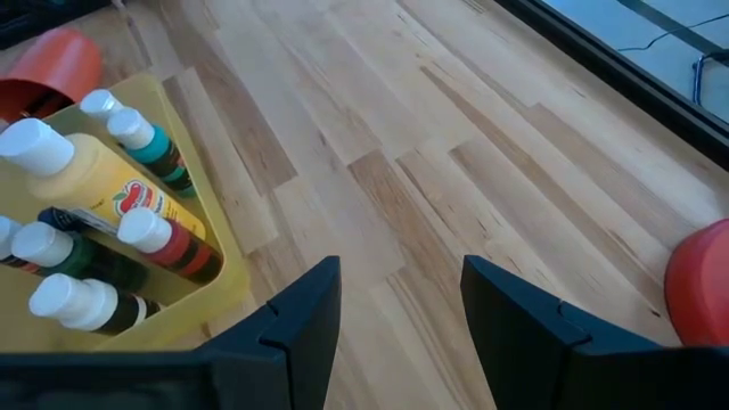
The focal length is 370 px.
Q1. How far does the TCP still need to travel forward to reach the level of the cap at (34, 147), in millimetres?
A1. 105 millimetres

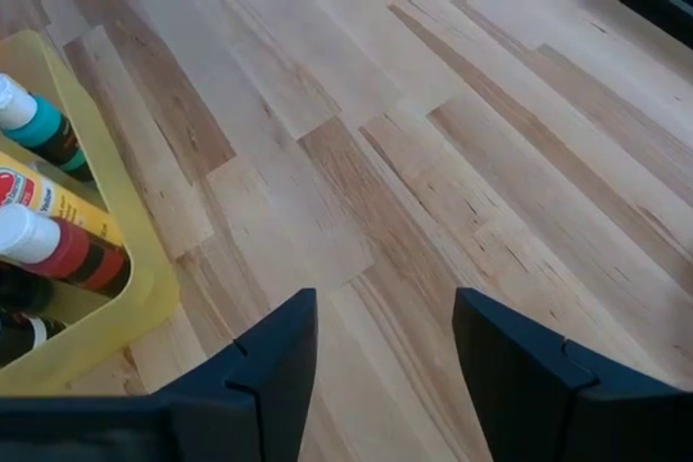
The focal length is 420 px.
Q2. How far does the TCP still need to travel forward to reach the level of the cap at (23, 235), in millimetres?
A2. 97 millimetres

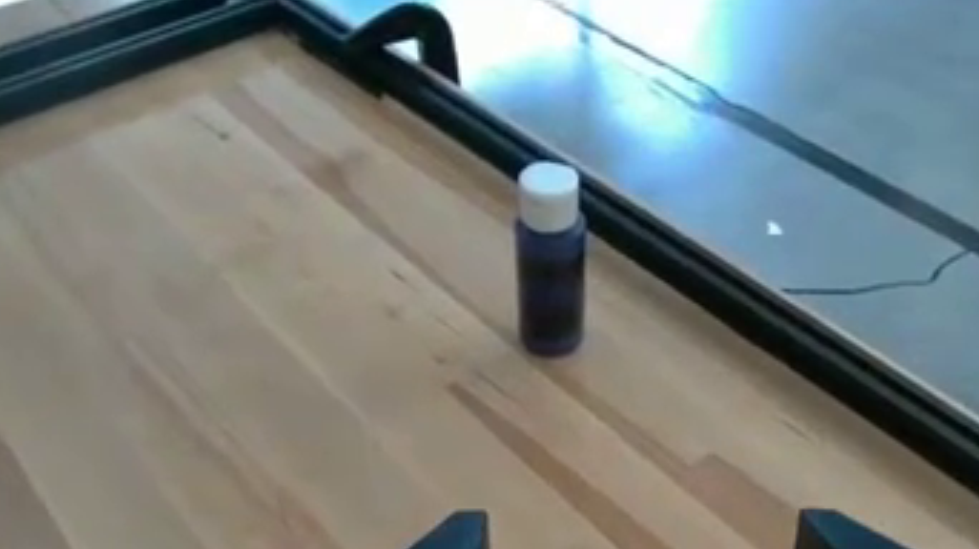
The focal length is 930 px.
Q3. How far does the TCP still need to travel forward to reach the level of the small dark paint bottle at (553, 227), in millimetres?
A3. 326 millimetres

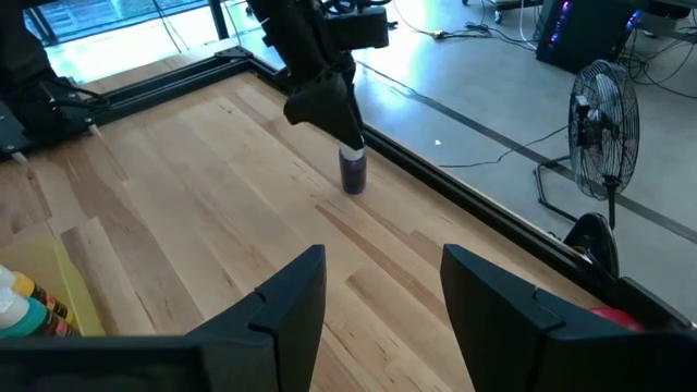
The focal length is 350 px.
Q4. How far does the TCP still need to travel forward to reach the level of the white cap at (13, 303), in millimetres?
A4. 126 millimetres

